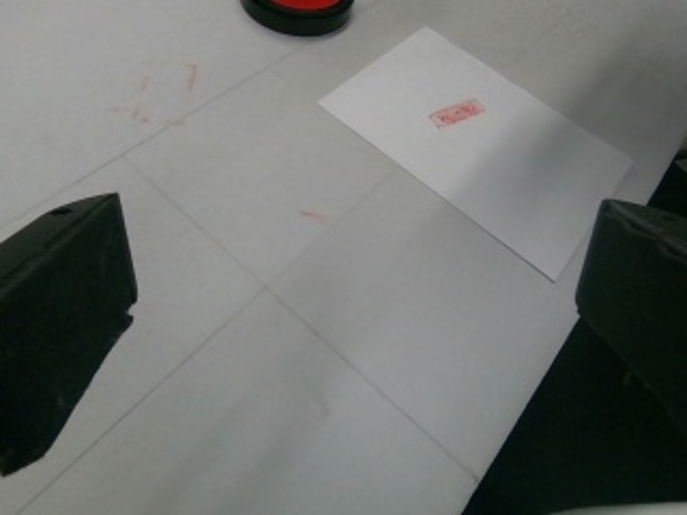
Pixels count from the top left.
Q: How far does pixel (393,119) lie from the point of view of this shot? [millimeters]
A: Close to 247 millimeters.
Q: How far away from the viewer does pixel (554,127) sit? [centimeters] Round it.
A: 27 centimeters.
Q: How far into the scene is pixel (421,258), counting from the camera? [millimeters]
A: Pixel (421,258) sits about 209 millimeters away.
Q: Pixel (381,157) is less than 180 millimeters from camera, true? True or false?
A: False
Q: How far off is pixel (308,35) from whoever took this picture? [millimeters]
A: Approximately 266 millimeters.
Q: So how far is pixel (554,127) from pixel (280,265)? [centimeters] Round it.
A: Just about 18 centimeters.
